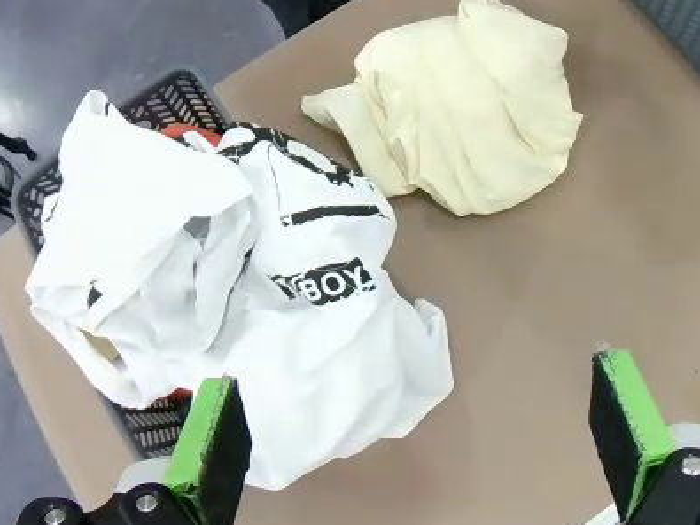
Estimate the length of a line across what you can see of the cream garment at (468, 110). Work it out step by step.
Actual span ≈ 21.3 cm
Edge pixels: (396, 29), (540, 191)
Apparent span = sqrt((540 - 396)^2 + (191 - 29)^2) = 217 px
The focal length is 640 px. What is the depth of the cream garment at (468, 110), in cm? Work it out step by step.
Depth = focal length * actual span / apparent span = 640 * 21.3 / 217 = 62.8 cm
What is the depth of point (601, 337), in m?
0.58
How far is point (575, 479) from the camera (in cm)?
53.7
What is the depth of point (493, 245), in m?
0.61
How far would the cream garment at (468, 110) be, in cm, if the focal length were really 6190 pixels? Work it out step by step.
Depth = focal length * actual span / apparent span = 6190 * 21.3 / 217 = 607.6 cm
